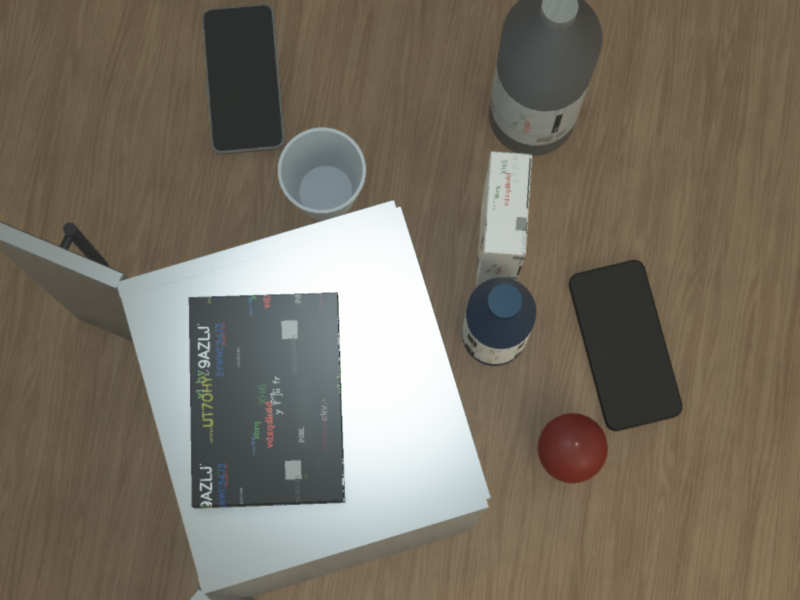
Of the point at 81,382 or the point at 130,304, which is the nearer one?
the point at 130,304

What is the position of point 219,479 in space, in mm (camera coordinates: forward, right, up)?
(1239, -131, -130)

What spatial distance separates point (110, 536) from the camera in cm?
163.9

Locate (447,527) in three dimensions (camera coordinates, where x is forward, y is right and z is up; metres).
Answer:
(1.393, 0.039, -0.186)

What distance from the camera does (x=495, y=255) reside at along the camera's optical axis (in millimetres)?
1512

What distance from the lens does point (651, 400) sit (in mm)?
1653

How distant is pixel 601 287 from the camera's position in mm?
1673

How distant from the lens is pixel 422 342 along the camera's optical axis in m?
1.277

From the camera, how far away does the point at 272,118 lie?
1.704m

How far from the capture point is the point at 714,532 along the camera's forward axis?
1.638 metres

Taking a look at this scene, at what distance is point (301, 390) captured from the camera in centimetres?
125.0

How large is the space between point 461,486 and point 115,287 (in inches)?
11.79

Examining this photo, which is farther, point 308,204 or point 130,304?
point 308,204

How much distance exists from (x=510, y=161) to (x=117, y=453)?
18.92 inches

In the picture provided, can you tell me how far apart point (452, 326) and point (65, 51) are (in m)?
0.481

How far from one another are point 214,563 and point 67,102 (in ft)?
2.106

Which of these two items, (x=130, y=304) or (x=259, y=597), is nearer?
(x=130, y=304)
